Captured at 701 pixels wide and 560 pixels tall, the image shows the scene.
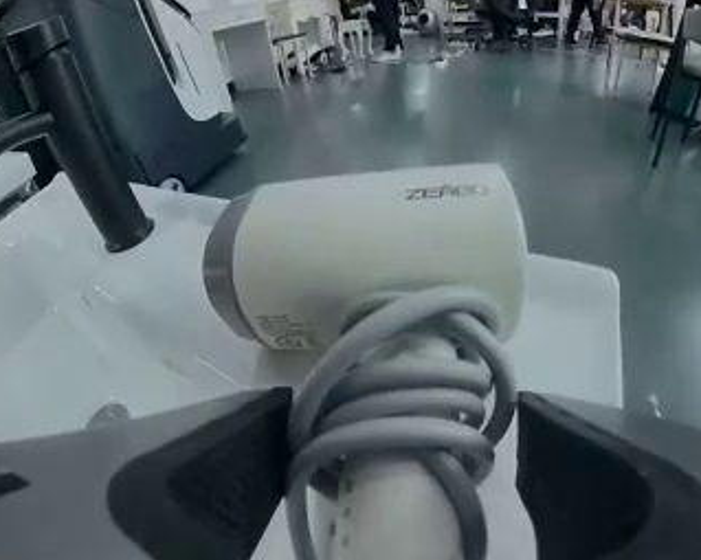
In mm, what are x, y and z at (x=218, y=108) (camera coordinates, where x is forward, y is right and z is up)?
(1332, -611, 742)

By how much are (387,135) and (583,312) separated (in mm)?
1470

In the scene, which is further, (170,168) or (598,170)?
(170,168)

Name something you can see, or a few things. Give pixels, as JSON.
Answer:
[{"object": "hair dryer", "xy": [365, 258]}, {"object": "counter", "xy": [34, 348]}]

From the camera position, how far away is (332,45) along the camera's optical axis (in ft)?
10.076

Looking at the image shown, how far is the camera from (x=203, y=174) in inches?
52.21

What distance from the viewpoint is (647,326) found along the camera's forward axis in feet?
1.828

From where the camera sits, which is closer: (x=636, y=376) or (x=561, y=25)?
(x=636, y=376)

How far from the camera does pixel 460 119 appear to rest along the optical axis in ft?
4.758

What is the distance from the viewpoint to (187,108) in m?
1.112

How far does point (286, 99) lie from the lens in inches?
85.29

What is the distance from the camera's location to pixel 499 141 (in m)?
1.230

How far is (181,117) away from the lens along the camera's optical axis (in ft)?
3.585

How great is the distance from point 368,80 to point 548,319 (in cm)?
260.9

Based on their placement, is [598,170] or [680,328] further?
[598,170]

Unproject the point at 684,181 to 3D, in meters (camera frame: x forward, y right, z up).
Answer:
(0.814, 1.226, 0.330)

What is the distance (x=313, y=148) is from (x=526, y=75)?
5.816 feet

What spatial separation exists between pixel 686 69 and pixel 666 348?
101.9 centimetres
